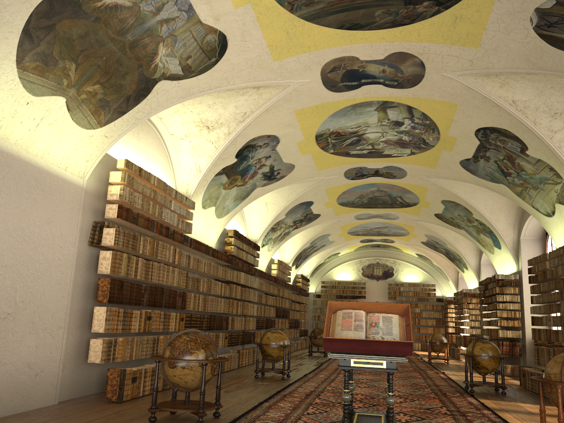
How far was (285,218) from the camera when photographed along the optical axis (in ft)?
73.1

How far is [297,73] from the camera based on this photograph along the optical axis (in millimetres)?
11369

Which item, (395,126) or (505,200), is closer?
(395,126)

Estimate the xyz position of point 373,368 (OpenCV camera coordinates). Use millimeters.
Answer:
(1314, 2113, 6997)

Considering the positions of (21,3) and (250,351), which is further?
(250,351)

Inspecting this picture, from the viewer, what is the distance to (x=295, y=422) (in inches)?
313

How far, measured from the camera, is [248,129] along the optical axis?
1324 cm

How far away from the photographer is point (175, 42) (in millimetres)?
8996

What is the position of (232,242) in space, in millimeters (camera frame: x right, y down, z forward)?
(-1772, 767, 17550)

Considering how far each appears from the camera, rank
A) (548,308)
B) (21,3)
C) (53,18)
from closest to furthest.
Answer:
(21,3) < (53,18) < (548,308)

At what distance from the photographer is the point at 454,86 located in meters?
11.6

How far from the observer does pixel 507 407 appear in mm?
10641

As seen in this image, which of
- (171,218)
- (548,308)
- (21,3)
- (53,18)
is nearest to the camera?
(21,3)

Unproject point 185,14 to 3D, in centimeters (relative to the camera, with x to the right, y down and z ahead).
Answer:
(-168, -360, 848)

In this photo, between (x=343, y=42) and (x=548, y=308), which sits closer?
(x=343, y=42)

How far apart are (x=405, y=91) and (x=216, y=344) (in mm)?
9472

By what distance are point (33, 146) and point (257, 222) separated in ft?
44.8

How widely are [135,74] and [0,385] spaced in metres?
5.73

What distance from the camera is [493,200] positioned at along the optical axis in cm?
1885

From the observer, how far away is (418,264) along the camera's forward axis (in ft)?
122

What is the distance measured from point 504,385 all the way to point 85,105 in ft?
39.2

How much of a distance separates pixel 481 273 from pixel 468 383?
15.0 m

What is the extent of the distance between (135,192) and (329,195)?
12356 mm
